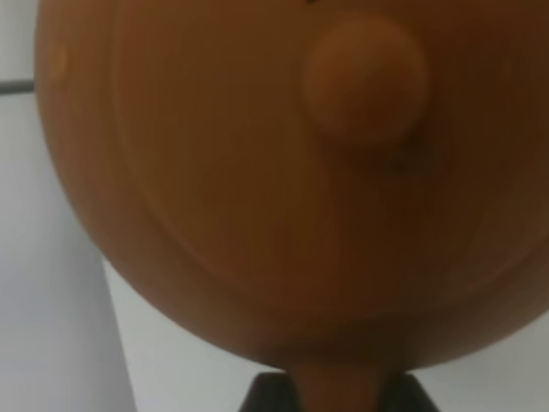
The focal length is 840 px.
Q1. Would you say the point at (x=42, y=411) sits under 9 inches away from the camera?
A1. No

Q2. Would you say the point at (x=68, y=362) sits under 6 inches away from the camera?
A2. No

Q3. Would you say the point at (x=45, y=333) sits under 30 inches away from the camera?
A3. Yes

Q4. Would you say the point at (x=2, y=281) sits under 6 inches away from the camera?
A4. No

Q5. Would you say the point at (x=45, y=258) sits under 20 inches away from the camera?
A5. Yes

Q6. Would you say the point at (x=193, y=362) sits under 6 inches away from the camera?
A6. No

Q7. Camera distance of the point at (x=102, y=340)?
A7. 12.2 inches

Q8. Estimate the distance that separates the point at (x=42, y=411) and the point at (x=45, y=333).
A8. 1.1 inches

